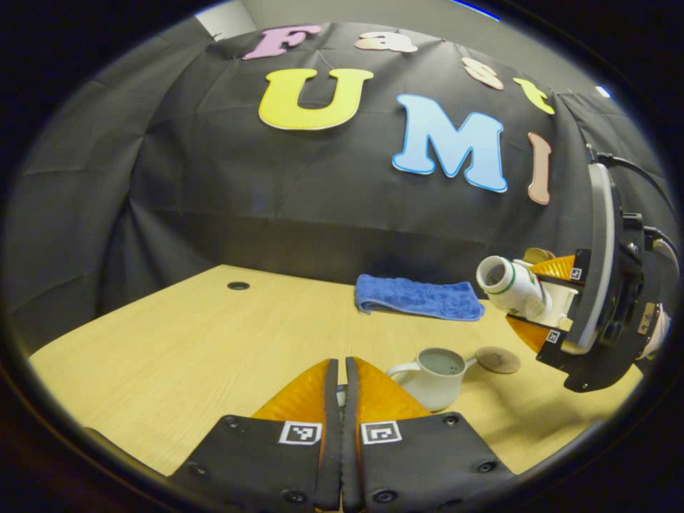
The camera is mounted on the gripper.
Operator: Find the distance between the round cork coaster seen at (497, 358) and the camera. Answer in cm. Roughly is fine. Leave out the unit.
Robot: 30
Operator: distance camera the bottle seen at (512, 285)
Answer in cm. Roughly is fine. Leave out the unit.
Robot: 20
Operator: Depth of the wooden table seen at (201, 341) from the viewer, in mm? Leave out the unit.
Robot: 279
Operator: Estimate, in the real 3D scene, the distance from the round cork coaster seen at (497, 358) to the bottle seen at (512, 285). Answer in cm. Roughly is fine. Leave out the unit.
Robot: 22
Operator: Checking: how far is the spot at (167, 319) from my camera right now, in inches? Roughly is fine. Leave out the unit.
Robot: 12
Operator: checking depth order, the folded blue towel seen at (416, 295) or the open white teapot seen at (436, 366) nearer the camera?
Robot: open white teapot
